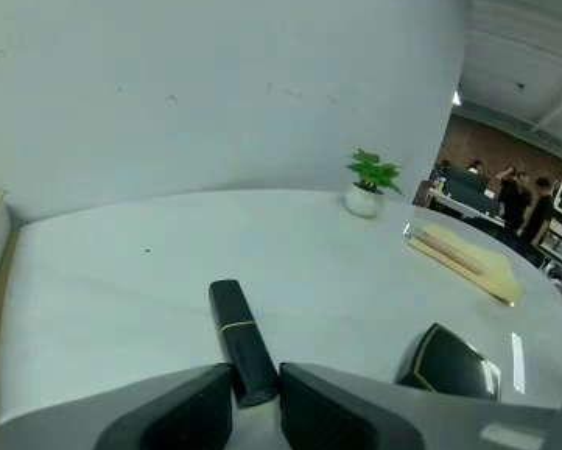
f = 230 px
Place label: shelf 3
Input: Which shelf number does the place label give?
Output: The label gives shelf 3.
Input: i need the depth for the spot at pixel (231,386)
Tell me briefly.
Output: The camera is 0.100 m from the spot at pixel (231,386).
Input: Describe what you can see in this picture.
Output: A gripper is over a white table with a black tube with a gold band, a dark case with gold trim, a yellow item and a small potted plant, while people are visible in a room in the background.
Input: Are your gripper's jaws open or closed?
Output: Slightly open
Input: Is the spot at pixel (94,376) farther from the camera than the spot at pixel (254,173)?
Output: No.
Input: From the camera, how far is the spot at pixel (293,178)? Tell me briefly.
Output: 0.483 m from the camera.
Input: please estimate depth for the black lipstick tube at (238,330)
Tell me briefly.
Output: I'd estimate 0.119 m.
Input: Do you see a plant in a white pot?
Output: Yes, there is a small green plant in a white pot.
